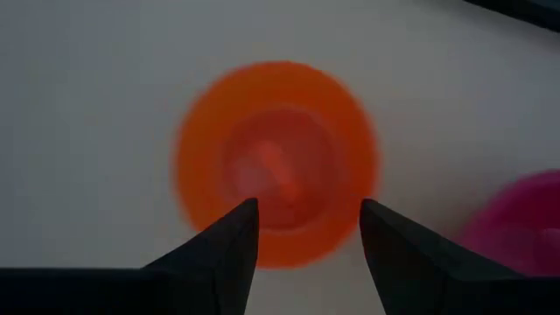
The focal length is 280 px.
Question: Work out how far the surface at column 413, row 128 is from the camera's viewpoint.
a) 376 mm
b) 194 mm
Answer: b

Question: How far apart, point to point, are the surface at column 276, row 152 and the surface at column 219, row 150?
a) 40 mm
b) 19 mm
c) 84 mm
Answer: a

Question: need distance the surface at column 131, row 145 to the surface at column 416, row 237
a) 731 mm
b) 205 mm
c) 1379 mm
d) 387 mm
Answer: b

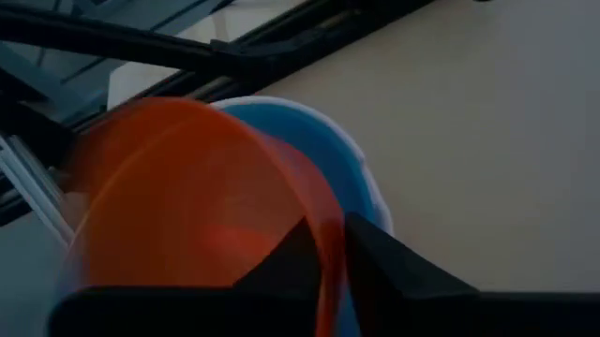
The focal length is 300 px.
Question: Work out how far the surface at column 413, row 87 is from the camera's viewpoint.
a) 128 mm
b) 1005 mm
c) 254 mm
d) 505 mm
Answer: c

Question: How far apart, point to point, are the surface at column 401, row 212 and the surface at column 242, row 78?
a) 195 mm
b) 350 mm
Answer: a

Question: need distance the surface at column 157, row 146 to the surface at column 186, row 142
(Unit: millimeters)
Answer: 13 mm

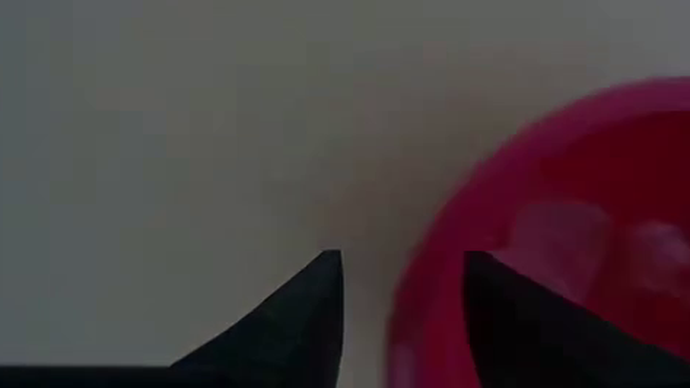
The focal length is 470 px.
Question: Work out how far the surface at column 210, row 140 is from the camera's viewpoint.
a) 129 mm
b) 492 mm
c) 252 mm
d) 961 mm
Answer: a

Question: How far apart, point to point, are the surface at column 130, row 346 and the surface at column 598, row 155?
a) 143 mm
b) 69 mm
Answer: a

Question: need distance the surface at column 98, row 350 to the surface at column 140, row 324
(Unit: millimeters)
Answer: 15 mm

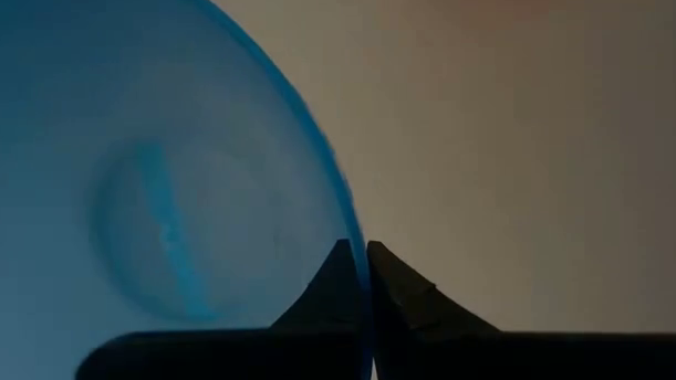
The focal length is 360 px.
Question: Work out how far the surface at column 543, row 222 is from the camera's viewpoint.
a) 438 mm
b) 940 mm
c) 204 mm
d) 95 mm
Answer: c

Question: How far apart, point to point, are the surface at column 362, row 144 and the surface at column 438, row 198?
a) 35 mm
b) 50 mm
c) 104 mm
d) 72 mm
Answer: d

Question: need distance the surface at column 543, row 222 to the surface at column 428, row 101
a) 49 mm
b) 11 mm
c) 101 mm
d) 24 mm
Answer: c

